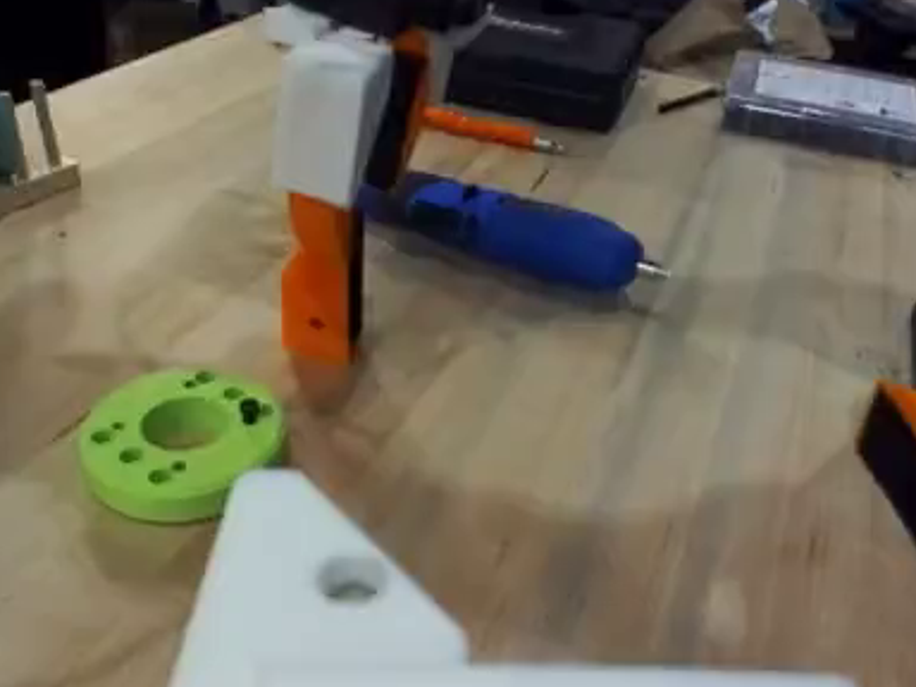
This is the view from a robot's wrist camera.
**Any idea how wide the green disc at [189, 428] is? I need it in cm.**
8.5 cm

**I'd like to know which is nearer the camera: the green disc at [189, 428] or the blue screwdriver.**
the green disc

